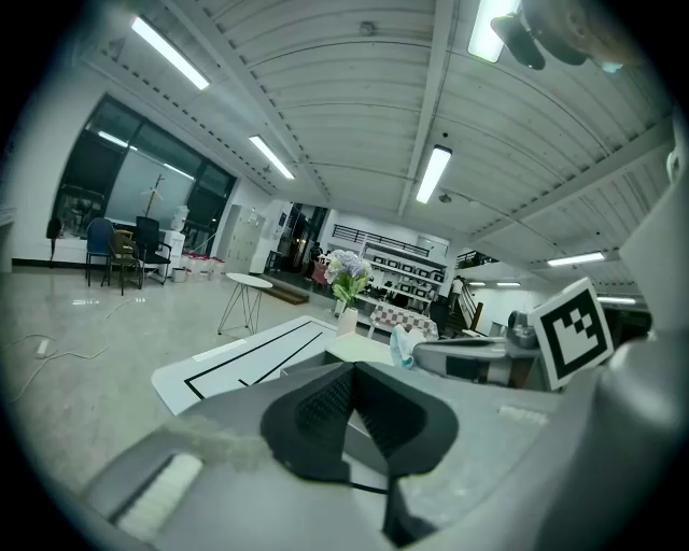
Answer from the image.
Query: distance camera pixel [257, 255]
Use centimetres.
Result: around 394.3 cm
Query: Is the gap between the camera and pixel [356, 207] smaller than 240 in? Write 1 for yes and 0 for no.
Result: 1
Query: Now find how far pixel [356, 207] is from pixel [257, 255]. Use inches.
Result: around 110.6 in
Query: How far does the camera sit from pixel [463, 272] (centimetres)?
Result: around 386.7 cm
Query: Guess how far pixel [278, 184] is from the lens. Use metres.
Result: around 3.627 m
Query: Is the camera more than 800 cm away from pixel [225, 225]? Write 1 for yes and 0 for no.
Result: 0
